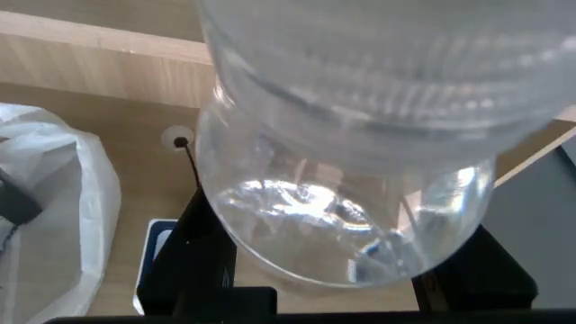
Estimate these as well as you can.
**Question:** Which of the surface at (21, 264) and the surface at (27, 104) is at the front, depth-wise? Tell me briefly.
**Answer:** The surface at (21, 264) is closer.

**Question:** Tell me which of the surface at (101, 245) and the surface at (81, 73) sits nearer to the lens. Tell me briefly.
**Answer:** The surface at (101, 245) sits closer.

**Question:** whether the surface at (78, 83) is farther from the viewer than the surface at (128, 194)
**Answer:** yes

